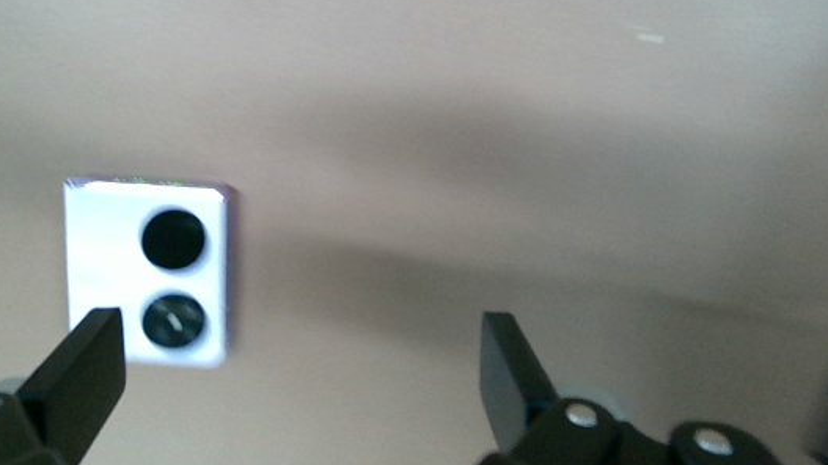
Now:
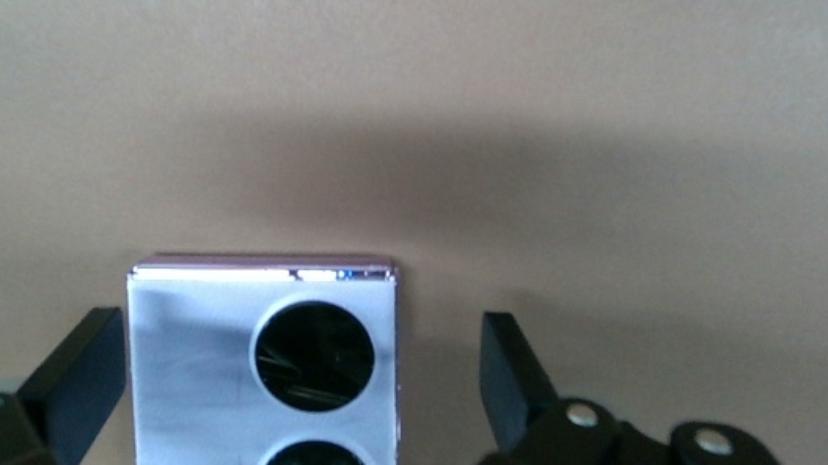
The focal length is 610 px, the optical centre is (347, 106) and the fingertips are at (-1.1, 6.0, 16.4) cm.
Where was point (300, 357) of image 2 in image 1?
[165, 239]
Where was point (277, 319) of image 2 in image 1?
[157, 220]
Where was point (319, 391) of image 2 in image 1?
[174, 259]
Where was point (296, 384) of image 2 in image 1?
[162, 253]
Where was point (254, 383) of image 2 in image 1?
[139, 252]
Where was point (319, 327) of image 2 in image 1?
[176, 222]
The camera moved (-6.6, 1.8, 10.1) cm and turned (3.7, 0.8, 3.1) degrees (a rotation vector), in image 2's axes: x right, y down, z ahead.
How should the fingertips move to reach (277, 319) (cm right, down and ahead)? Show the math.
In image 1: (157, 220)
Lens distortion: small
Without the rotation = (157, 220) rotated by (-3.7, -0.8, -3.1) degrees = (152, 273)
Disparity in x = 152 - 277 = -125 px
Pixels from centre = 152 - 347 = -195 px
Depth = (focal length * move right - pixels from centre * move ahead) / disparity = (610 * (-6.6) - (-195) * 10.1) / (-125) = (-4026 - (-1969.5)) / (-125) = -2056.5 / (-125) = 16.5 cm
Right of the camera = (x - centre x) * depth / focal length = (277 - 347) * 16.5 / 610 = -1.9 cm
Down from the camera = (y - centre y) * depth / focal length = (319 - 106) * 16.5 / 610 = 5.8 cm
Offset = (right, down, depth) - fingertips = (-1.9, 5.8, 16.5) - (-1.1, 6.0, 16.4) = (-0.8, -0.2, 0.1) cm
Is that point where the fingertips would close? yes
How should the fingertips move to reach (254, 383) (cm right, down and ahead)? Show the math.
In image 1: (139, 252)
Lens distortion: small
Without the rotation = (139, 252) rotated by (-3.7, -0.8, -3.1) degrees = (135, 307)
Disparity in x = 135 - 254 = -119 px
Pixels from centre = 135 - 347 = -212 px
Depth = (focal length * move right - pixels from centre * move ahead) / disparity = (610 * (-6.6) - (-212) * 10.1) / (-119) = (-4026 - (-2141.2)) / (-119) = -1884.8 / (-119) = 15.8 cm
Right of the camera = (x - centre x) * depth / focal length = (254 - 347) * 15.8 / 610 = -2.4 cm
Down from the camera = (y - centre y) * depth / focal length = (383 - 106) * 15.8 / 610 = 7.2 cm
Offset = (right, down, depth) - fingertips = (-2.4, 7.2, 15.8) - (-1.1, 6.0, 16.4) = (-1.3, 1.2, -0.6) cm
Is that point where the fingertips would close? maybe
